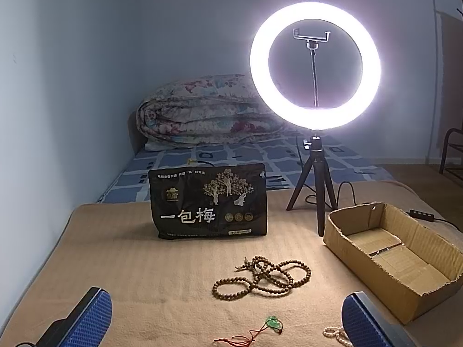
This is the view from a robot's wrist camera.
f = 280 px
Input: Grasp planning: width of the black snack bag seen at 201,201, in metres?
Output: roughly 0.142 metres
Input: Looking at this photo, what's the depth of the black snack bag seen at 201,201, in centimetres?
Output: roughly 56.7 centimetres
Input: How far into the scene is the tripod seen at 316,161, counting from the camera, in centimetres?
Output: roughly 56.7 centimetres
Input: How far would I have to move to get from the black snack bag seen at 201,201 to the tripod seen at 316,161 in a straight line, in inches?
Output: roughly 10.0 inches
